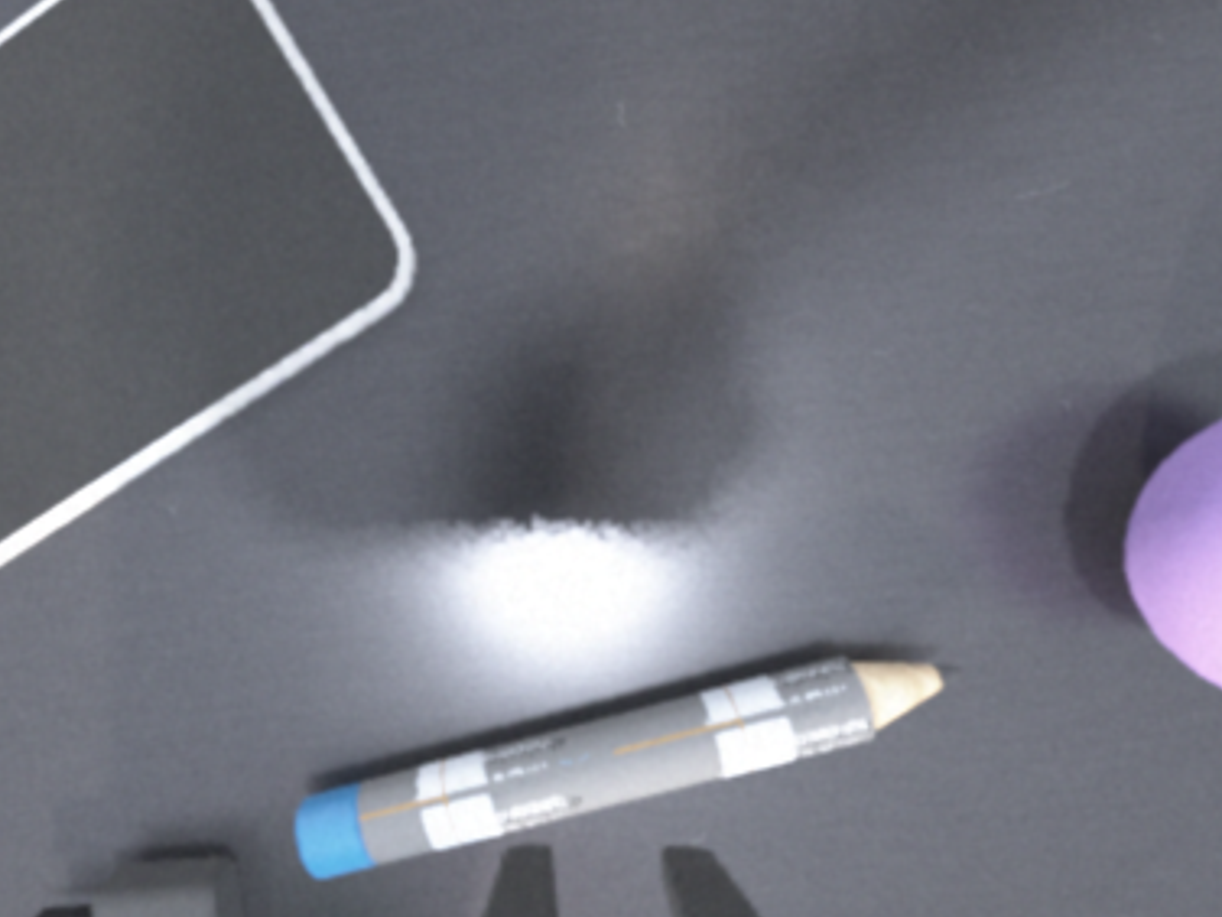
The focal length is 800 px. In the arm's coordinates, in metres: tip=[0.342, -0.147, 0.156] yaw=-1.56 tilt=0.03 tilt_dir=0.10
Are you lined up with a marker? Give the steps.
Marker: at (609, 762)
Going straight down, the gripper lands at: (557, 610)
Gap right in the image ≈ 0.010 m
Gap up in the image ≈ -0.026 m
Image right, in the arm's axes = (cos(yaw), sin(yaw)) = (cos(-1.56), sin(-1.56)) = (0.011, -1.000)
Image up, in the arm's axes = (-sin(yaw), cos(yaw)) = (1.000, 0.011)
Move = gap right × image right + gap up × image up = 0.010 × (0.011, -1.000) + (-0.026) × (1.000, 0.011) = (-0.026, -0.010) m
Target = tip + move = (0.342, -0.147) + (-0.026, -0.010) = (0.316, -0.157) m
Distance to move = √((-0.026)² + (-0.010)²) = 0.028 m
Lined up (within 0.02 m)? 0.028 ≥ 0.02, so no
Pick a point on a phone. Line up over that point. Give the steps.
Phone: at (1, 300)
Going straight down, the gripper lands at: (557, 610)
Gap right in the image ≈ -0.108 m
Gap up in the image ≈ 0.062 m
Image right, in the arm's axes = (cos(yaw), sin(yaw)) = (cos(-1.56), sin(-1.56)) = (0.011, -1.000)
Image up, in the arm's axes = (-sin(yaw), cos(yaw)) = (1.000, 0.011)
Move = gap right × image right + gap up × image up = -0.108 × (0.011, -1.000) + 0.062 × (1.000, 0.011) = (0.061, 0.109) m
Target = tip + move = (0.342, -0.147) + (0.061, 0.109) = (0.403, -0.038) m
Distance to move = √(0.061² + 0.109²) = 0.125 m
Lined up to begin with (within 0.02 m)? 0.125 ≥ 0.02, so no
